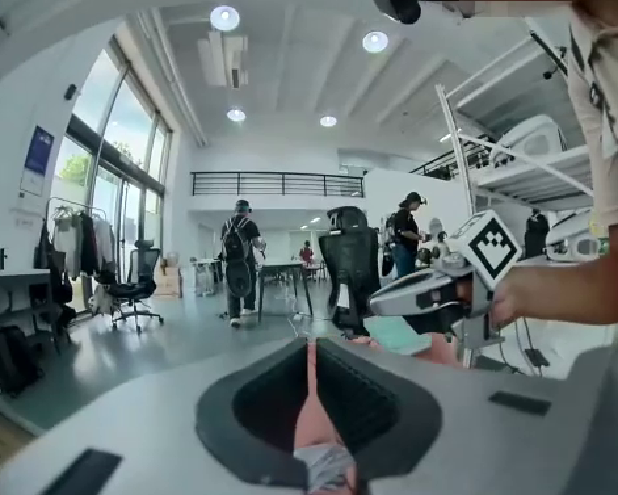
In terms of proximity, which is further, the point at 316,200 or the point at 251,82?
the point at 316,200

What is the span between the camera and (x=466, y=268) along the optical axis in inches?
7.72

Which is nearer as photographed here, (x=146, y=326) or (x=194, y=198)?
(x=146, y=326)

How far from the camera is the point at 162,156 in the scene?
445.1 cm

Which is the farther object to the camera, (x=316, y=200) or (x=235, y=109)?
(x=316, y=200)

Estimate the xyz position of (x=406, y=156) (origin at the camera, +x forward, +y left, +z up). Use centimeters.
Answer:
(726.5, -404.0, 373.1)

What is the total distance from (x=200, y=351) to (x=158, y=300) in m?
2.722

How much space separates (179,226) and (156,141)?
96.43 inches

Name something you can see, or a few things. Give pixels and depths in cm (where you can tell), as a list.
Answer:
- black office chair [345,264]: 139.5 cm
- white rack [504,164]

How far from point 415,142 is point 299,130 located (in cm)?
496.7

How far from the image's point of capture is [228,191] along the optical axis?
618.5cm

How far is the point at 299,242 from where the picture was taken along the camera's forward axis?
24.051ft

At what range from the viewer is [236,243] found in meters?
2.499

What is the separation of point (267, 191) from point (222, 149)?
2238 millimetres

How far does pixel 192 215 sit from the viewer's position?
6.106 metres

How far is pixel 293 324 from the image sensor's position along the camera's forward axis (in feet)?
7.752

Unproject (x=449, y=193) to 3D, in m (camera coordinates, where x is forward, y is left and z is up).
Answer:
(3.763, -3.114, 1.167)

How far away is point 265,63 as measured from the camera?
3.922m
